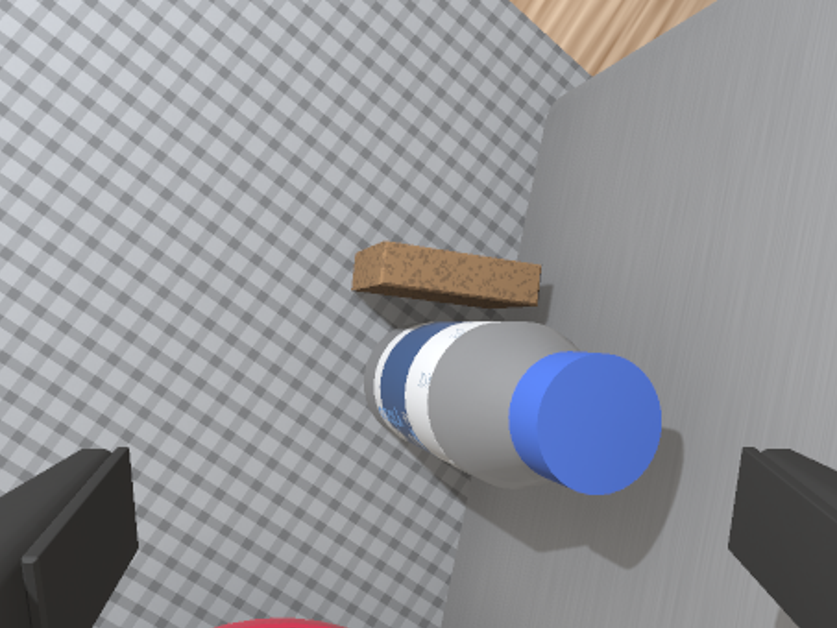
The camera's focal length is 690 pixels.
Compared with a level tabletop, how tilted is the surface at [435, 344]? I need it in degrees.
90

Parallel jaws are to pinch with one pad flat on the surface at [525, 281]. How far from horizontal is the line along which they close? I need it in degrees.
90

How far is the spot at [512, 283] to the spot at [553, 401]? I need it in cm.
8.8

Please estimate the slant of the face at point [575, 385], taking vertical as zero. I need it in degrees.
90

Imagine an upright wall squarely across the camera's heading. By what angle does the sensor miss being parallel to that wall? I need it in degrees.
71

